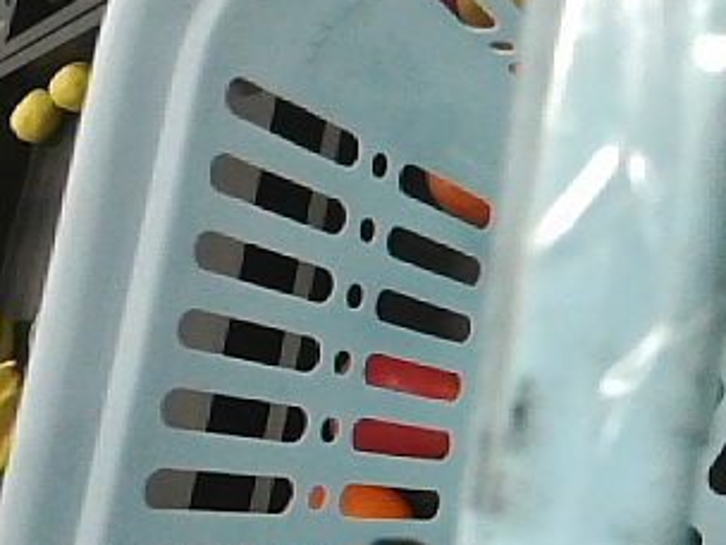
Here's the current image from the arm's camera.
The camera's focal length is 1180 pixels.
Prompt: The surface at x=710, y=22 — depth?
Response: The surface at x=710, y=22 sits about 7.9 cm away.

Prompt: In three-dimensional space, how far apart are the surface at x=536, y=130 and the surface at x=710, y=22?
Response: It comes to 1.4 cm.

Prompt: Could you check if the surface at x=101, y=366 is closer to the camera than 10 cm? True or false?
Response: False.

